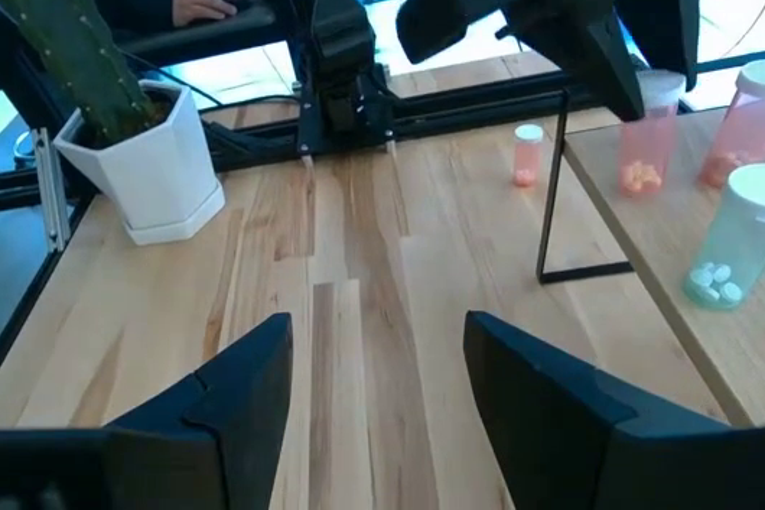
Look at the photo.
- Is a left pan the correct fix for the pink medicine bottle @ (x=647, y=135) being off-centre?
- No
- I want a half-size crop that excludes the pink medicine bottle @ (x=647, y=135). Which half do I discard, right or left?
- Right
